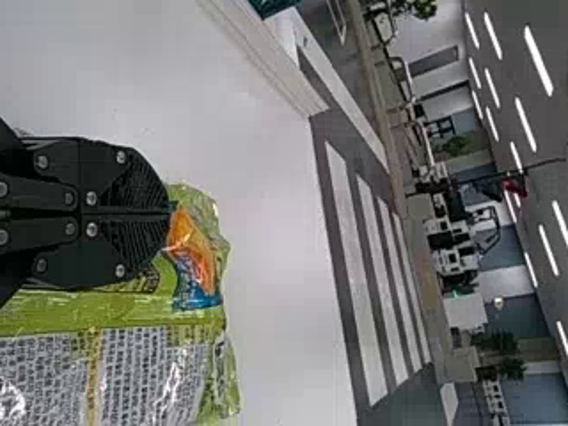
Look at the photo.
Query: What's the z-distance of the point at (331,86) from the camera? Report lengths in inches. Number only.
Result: 172.4
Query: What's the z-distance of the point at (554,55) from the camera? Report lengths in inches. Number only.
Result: 212.3
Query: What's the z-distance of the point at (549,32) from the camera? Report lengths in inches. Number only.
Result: 211.3
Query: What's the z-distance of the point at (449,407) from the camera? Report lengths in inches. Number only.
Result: 240.3
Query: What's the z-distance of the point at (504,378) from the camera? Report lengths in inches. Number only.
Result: 499.7
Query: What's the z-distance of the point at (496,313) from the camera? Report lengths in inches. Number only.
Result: 523.2
